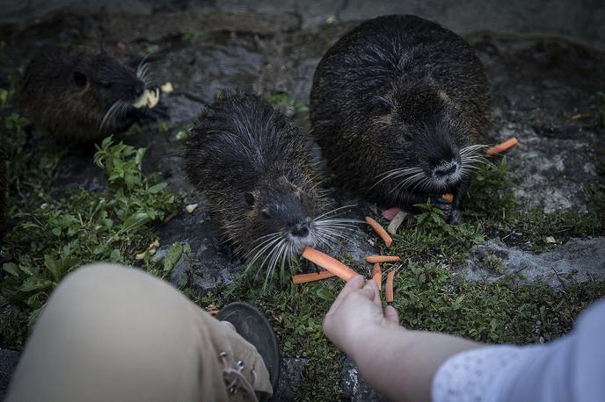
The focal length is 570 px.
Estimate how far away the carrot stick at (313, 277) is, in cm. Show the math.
Edges: (292, 280), (333, 274)
Physical size ≈ 24.3 cm
Size in the image = √((333 − 292)² + (280 − 274)²) = 41 px
Depth = focal length × physical size ÷ size in the image = 570 × 24.3 ÷ 41 = 337.8 cm
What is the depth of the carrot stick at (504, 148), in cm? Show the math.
Edges: (486, 154), (518, 139)
Physical size ≈ 24.5 cm
Size in the image = √((518 − 486)² + (154 − 139)²) = 35 px
Depth = focal length × physical size ÷ size in the image = 570 × 24.5 ÷ 35 = 399.0 cm
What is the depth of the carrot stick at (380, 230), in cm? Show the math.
Edges: (366, 216), (390, 246)
Physical size ≈ 23.5 cm
Size in the image = √((390 − 366)² + (246 − 216)²) = 38 px
Depth = focal length × physical size ÷ size in the image = 570 × 23.5 ÷ 38 = 352.5 cm
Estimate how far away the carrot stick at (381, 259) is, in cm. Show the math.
Edges: (365, 259), (400, 259)
Physical size ≈ 20.3 cm
Size in the image = 400 − 365 = 35 px
Depth = focal length × physical size ÷ size in the image = 570 × 20.3 ÷ 35 = 330.6 cm
